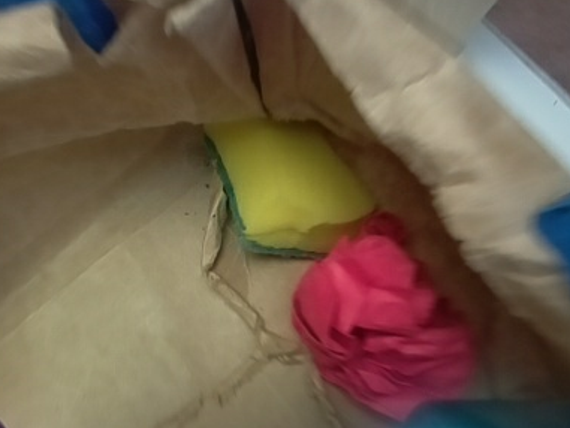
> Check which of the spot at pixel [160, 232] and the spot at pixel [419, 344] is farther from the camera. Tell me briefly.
Looks like the spot at pixel [160, 232].
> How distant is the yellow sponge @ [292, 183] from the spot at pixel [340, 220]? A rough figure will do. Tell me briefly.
Close to 0.02 metres.
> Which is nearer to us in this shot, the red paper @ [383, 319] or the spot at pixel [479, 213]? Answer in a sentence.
The spot at pixel [479, 213] is nearer.
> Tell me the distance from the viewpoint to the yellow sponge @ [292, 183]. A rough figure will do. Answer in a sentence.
It's roughly 0.16 metres from the lens.
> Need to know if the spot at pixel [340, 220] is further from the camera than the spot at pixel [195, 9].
Yes.
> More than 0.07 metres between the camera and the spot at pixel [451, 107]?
Yes.
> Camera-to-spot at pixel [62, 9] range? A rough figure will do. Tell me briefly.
Approximately 0.09 metres.
